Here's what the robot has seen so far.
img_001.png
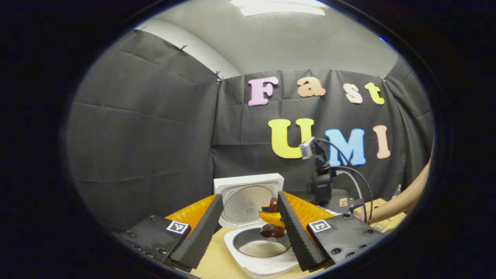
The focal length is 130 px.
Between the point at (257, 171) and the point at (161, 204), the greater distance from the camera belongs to the point at (257, 171).
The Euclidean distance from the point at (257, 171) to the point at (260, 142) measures 26.0 centimetres.
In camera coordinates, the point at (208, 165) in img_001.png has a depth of 98.8 centimetres.
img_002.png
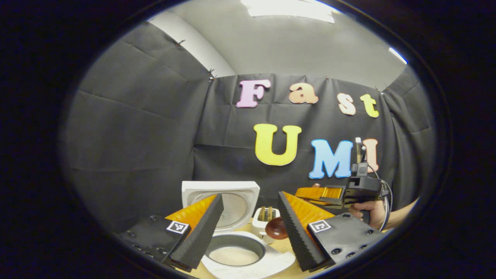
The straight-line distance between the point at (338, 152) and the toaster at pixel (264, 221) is 74.7 centimetres.
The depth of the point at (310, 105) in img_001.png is 90.1 centimetres.
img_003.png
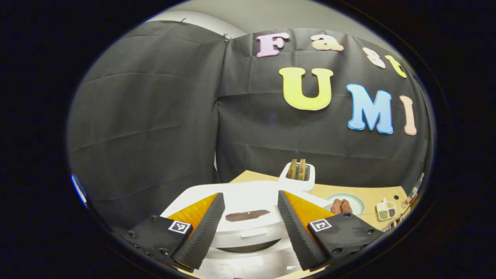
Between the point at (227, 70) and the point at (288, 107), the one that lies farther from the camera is the point at (227, 70).
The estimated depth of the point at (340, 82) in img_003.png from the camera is 52.8 centimetres.
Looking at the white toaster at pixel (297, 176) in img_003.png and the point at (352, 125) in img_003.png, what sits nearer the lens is the white toaster at pixel (297, 176) in img_003.png.
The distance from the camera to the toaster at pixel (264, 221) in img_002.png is 49.4 centimetres.
